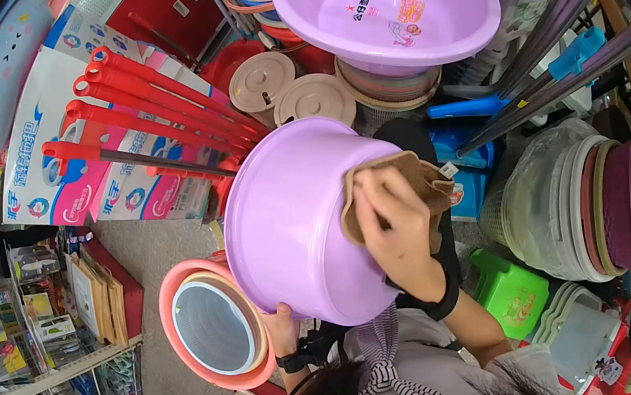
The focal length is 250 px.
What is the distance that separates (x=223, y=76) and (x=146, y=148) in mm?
552

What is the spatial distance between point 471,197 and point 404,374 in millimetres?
694

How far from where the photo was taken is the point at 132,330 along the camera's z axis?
3.237 ft

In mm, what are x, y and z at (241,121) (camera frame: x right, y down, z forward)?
(-183, -187, 568)

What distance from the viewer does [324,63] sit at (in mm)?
831

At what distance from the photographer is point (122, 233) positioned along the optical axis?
1.035 meters

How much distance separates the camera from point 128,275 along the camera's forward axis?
3.382 feet

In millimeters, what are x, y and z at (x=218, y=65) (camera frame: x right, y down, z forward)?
(-407, -562, 875)

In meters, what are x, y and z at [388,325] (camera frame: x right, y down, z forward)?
(0.118, 0.205, 0.347)

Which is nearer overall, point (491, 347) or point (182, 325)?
point (491, 347)

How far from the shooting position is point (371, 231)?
228 mm

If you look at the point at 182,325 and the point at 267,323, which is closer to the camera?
the point at 267,323

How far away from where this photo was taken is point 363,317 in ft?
0.974

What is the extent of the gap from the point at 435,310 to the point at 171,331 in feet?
2.046

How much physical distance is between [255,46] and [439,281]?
1.006 metres

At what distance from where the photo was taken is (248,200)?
0.291 meters

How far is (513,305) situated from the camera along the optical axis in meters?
0.476

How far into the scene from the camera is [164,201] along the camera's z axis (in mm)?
681

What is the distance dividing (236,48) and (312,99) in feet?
1.737

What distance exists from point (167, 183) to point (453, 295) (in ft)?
2.528
